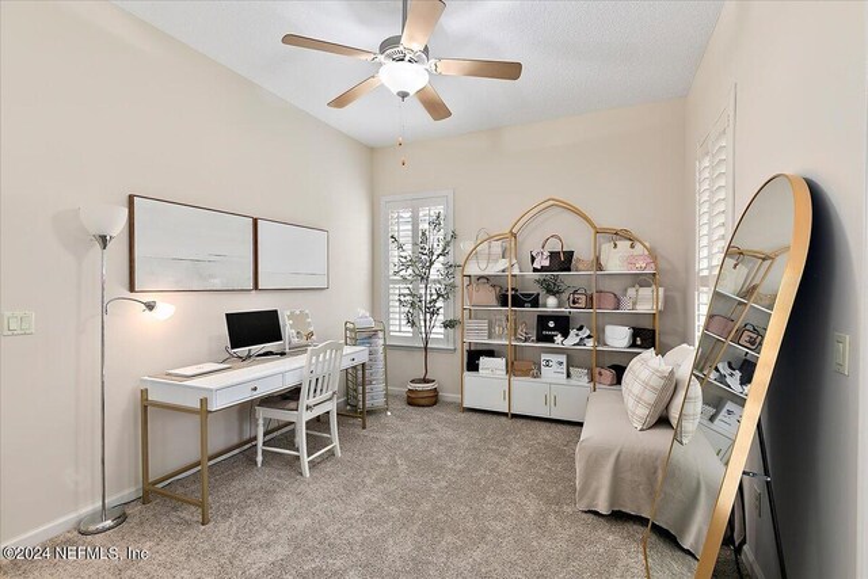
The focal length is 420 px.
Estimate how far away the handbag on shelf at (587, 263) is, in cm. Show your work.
Endpoints: (572, 266), (601, 266)
Real size ≈ 28.4 cm
Size in the image = 601 − 572 = 29 px
Distance from the camera = focal length × real size / size in the image = 420 × 28.4 / 29 = 411.3 cm
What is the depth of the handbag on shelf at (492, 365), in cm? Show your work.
Endpoints: (478, 366), (506, 366)
Real size ≈ 28.3 cm
Size in the image = 506 − 478 = 28 px
Distance from the camera = focal length × real size / size in the image = 420 × 28.3 / 28 = 424.5 cm
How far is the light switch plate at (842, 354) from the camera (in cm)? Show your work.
Endpoints: (841, 333), (841, 374)
Real size ≈ 12.4 cm
Size in the image = 374 − 333 = 41 px
Distance from the camera = focal length × real size / size in the image = 420 × 12.4 / 41 = 127.0 cm
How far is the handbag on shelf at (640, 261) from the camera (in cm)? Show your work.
Endpoints: (626, 262), (655, 263)
Real size ≈ 26.3 cm
Size in the image = √((655 − 626)² + (263 − 262)²) = 29 px
Distance from the camera = focal length × real size / size in the image = 420 × 26.3 / 29 = 380.9 cm
